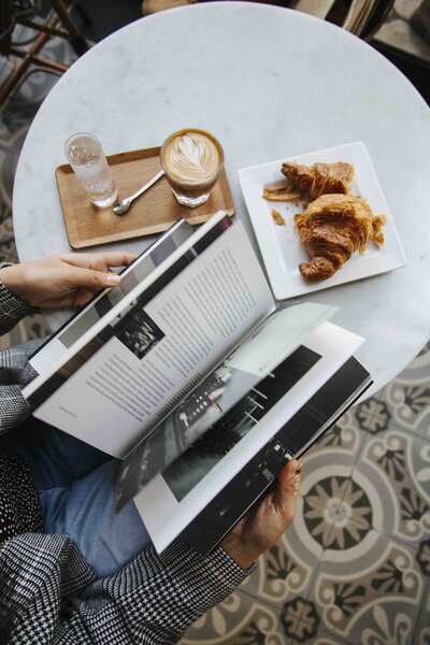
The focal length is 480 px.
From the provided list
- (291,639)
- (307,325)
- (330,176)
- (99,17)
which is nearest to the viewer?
(307,325)

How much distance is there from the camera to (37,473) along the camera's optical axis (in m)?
1.02

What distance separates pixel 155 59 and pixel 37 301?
60 cm

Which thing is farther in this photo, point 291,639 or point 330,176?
point 291,639

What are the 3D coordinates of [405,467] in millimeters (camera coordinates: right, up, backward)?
(616, -466, -1547)

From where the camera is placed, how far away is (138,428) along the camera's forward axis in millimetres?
757

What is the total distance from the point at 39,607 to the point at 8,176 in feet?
4.91

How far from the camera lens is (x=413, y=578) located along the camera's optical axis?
1466mm

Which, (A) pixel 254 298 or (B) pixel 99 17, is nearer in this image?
(A) pixel 254 298

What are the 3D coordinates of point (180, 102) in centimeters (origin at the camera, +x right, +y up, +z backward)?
(-8, 48, -104)

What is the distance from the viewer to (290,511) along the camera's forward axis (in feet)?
2.87

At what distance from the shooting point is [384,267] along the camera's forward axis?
0.93 metres

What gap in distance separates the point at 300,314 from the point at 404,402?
1.01 meters

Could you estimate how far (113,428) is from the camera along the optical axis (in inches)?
28.5

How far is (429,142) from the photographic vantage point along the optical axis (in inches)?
40.5

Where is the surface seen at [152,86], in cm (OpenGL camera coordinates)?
(-14, 52, -105)

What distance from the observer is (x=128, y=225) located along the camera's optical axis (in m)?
0.98

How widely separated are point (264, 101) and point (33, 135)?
0.50 m

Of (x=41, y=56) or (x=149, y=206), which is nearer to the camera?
(x=149, y=206)

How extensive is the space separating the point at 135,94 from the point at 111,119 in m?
0.08

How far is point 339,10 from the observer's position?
1.34 metres

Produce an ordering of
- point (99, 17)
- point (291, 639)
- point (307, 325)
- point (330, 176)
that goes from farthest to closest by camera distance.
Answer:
1. point (99, 17)
2. point (291, 639)
3. point (330, 176)
4. point (307, 325)

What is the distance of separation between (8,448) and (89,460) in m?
0.17
